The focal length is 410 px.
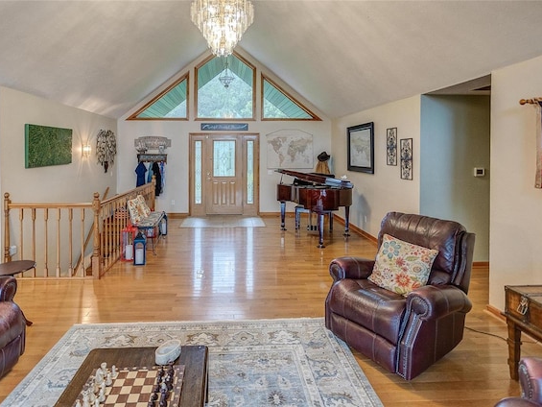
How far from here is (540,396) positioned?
156cm

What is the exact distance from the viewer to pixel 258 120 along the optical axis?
10317 millimetres

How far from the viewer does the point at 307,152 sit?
10.5 m

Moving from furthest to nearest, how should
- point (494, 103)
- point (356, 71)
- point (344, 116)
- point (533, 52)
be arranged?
1. point (344, 116)
2. point (356, 71)
3. point (494, 103)
4. point (533, 52)

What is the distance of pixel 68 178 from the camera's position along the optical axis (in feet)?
23.0

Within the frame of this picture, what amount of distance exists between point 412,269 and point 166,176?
26.9 ft

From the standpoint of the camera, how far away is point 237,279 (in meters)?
4.97

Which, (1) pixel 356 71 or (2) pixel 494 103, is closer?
(2) pixel 494 103

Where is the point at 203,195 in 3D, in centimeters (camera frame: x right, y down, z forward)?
(-169, -21, 1046)

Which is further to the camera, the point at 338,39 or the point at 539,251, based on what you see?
the point at 338,39

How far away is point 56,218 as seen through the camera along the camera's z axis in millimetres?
6237

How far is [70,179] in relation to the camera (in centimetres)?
709

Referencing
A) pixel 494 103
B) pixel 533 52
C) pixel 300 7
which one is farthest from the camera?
pixel 300 7

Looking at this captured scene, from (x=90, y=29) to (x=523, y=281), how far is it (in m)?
5.16

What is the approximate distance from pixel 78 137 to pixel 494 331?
23.1 ft

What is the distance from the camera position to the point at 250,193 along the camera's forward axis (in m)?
10.5

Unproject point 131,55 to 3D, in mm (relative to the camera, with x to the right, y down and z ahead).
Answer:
(-2117, -2258, 6345)

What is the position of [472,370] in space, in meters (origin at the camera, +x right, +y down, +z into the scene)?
(1.40, 1.15, 2.82)

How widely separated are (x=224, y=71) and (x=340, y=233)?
198 inches

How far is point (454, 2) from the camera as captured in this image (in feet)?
10.9

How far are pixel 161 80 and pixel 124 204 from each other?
397 cm

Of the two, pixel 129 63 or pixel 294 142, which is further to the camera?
pixel 294 142

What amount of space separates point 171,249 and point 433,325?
4.78 m
